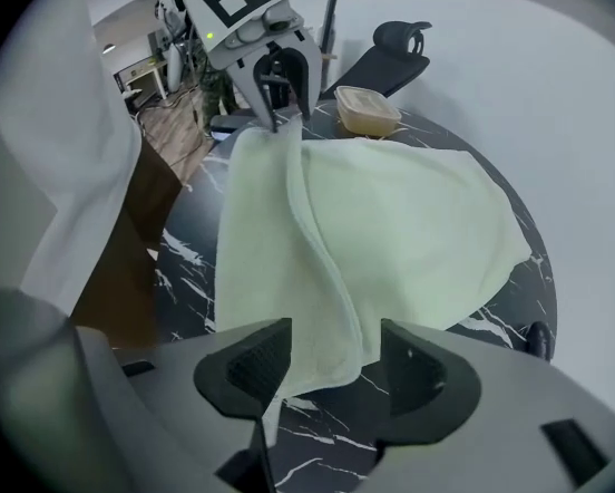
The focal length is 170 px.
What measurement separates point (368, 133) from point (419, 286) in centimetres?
29.0

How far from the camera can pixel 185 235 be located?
0.598 ft

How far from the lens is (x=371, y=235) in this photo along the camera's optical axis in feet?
0.602

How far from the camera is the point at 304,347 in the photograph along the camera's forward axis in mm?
136

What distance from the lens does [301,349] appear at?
5.37 inches

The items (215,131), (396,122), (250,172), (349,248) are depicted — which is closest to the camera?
(349,248)

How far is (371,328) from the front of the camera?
0.468 ft

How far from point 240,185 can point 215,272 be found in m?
0.110

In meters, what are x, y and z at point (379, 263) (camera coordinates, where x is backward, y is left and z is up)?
(-0.170, -0.077, -0.019)

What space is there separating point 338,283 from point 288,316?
0.056 metres

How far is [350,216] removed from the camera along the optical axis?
19.3cm

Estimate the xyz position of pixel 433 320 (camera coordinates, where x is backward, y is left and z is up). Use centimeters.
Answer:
(-14.5, -13.5, -8.3)

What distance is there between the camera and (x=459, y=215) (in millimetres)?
205

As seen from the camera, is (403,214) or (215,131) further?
(215,131)

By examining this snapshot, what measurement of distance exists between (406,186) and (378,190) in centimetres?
5.3

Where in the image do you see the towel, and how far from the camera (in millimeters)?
(390,222), 192 millimeters

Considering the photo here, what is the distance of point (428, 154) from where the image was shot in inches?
10.50

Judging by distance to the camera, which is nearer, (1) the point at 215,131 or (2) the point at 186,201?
(2) the point at 186,201
